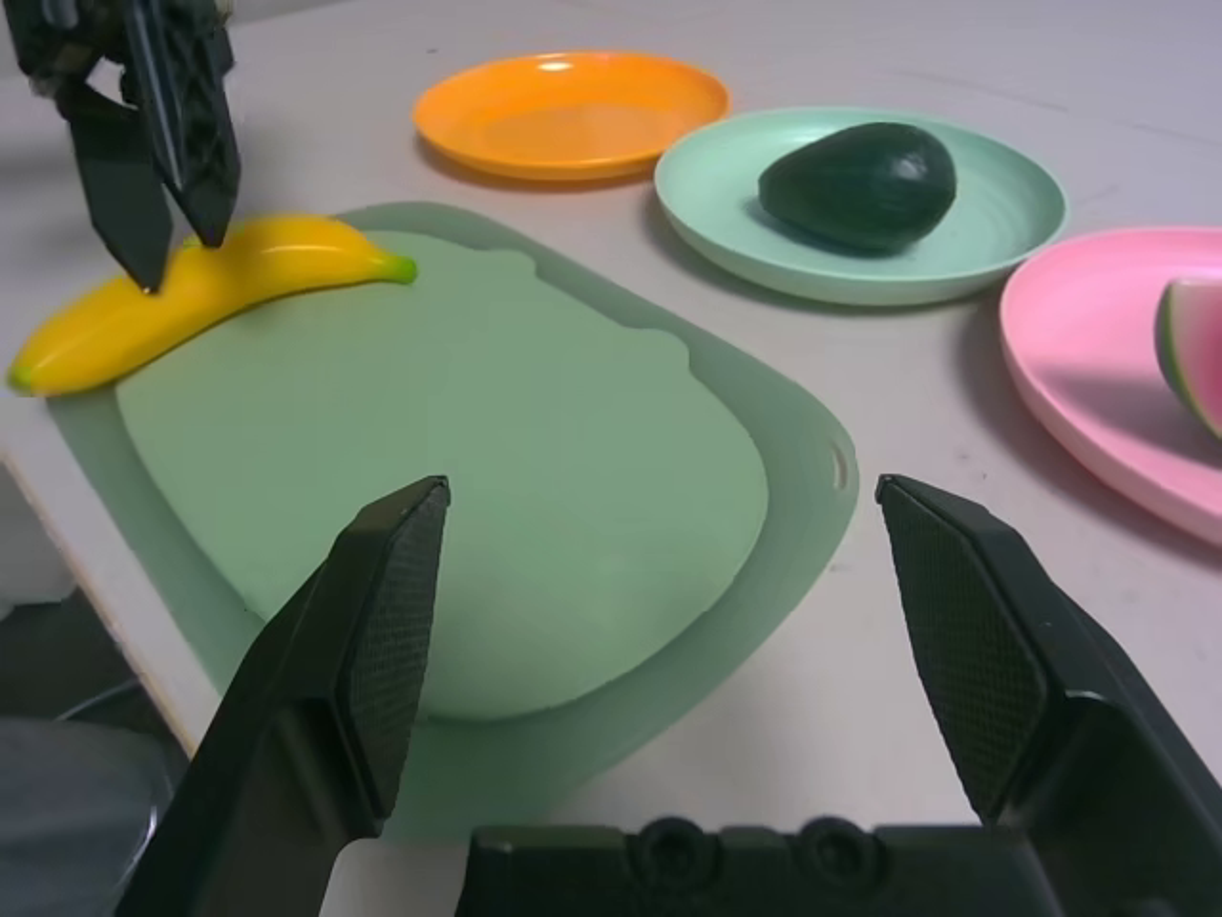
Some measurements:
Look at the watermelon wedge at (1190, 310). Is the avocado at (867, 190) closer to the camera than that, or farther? farther
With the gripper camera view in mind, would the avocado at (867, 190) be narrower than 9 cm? yes
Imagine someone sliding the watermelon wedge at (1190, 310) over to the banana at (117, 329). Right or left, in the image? left
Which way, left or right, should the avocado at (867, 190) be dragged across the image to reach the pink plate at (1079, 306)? right
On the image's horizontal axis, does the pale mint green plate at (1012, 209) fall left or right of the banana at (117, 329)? right
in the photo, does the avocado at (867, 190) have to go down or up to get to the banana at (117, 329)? down
